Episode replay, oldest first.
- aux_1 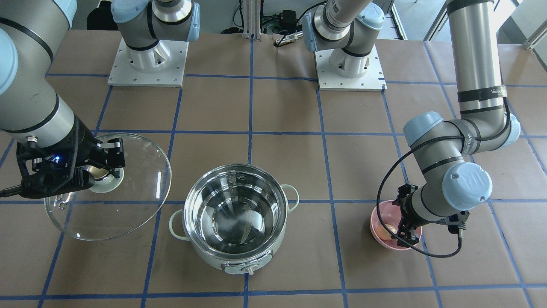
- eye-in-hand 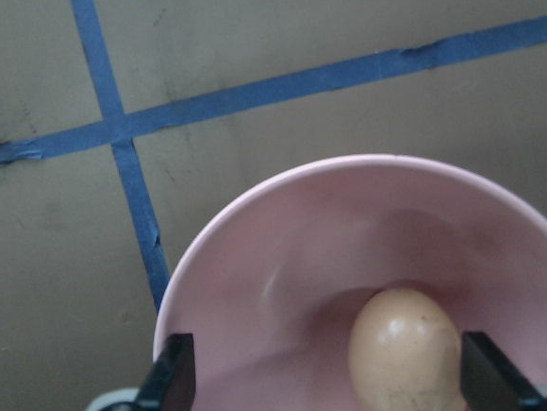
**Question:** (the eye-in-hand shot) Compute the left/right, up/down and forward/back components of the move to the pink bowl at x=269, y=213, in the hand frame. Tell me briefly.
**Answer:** The move is 20 millimeters to the left, 49 millimeters up and 7 millimeters back.

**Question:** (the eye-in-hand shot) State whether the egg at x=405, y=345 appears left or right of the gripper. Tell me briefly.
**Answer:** For the egg at x=405, y=345, it's right.

